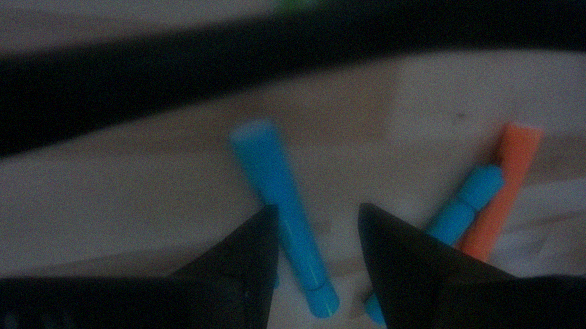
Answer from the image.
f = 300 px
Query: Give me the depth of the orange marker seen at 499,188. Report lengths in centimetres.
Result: ~18.0 centimeters
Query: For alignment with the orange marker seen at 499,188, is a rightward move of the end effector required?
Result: Yes
